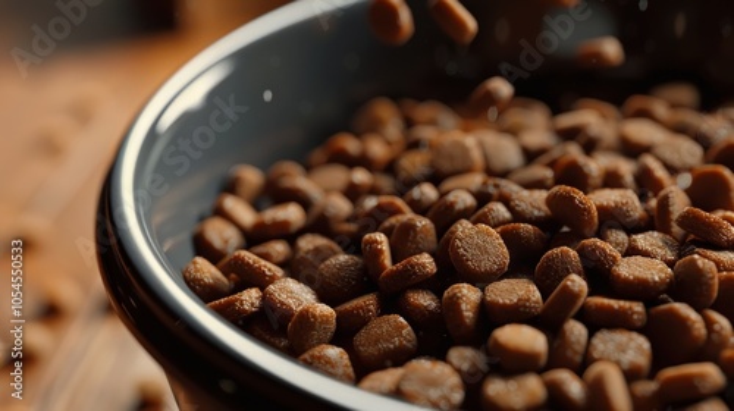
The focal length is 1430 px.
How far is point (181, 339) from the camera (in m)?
0.246
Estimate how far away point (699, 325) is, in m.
0.258
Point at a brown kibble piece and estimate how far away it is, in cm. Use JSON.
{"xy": [690, 382], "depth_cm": 24.6}
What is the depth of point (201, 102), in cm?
32.1
